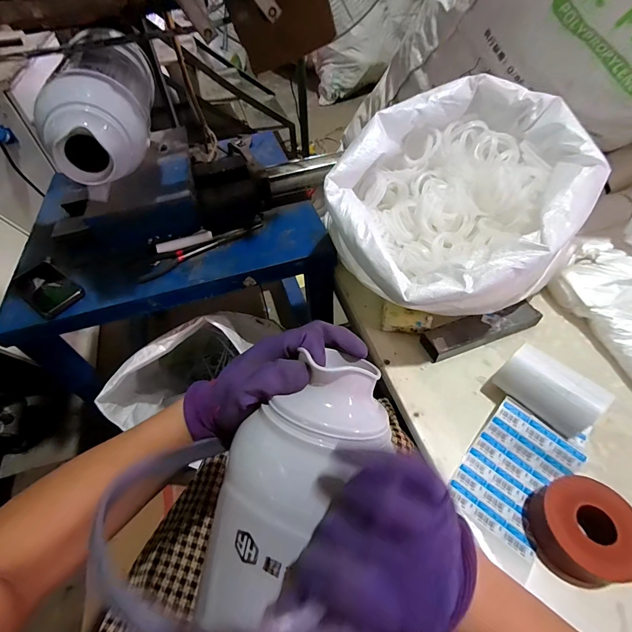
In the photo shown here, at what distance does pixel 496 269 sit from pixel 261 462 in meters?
0.38

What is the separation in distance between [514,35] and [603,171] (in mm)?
330

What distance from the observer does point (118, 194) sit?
0.61m

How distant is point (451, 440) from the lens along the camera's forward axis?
519mm

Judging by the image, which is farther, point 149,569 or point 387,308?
point 387,308

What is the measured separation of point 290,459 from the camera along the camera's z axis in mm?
275

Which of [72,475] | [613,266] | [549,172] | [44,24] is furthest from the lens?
[613,266]

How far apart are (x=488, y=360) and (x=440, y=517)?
453 millimetres

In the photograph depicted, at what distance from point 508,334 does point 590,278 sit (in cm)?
15.8

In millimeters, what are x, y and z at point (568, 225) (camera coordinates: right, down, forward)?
(330, -121, 479)

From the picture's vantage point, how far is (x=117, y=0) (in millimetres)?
394

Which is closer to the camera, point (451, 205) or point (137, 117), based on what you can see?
point (137, 117)

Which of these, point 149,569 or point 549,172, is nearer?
point 149,569

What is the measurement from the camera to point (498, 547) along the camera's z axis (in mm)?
444

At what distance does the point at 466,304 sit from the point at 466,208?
161mm

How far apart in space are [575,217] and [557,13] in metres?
0.35

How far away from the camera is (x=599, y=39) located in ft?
1.78

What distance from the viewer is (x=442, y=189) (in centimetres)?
54.9

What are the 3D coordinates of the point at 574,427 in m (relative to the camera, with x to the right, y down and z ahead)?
(0.327, 0.140, 0.477)

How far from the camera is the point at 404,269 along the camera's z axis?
529 millimetres

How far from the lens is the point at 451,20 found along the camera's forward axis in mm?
705

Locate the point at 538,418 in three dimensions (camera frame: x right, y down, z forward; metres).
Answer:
(0.301, 0.138, 0.508)

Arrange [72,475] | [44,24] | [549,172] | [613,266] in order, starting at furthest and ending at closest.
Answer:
[613,266]
[549,172]
[44,24]
[72,475]
